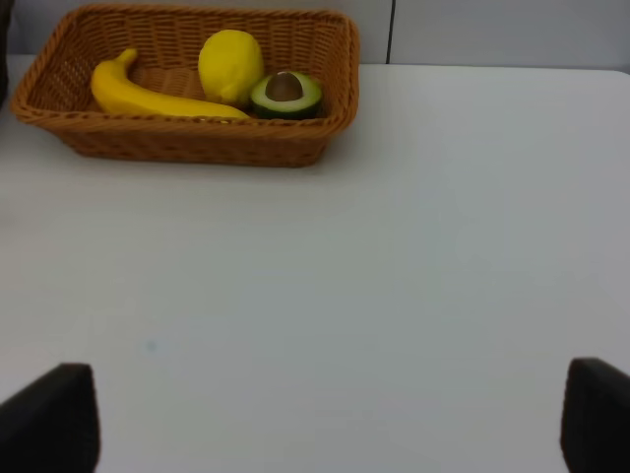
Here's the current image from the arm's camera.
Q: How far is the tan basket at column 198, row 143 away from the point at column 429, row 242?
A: It comes to 216 millimeters.
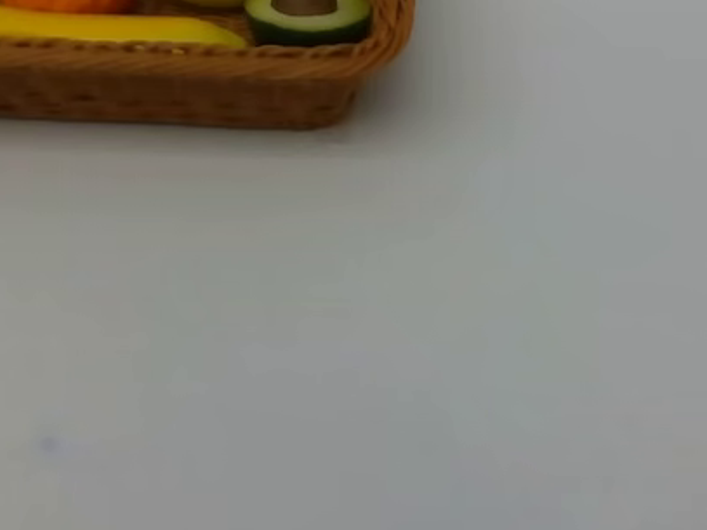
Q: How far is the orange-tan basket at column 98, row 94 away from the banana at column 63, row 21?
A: It comes to 51 millimeters.
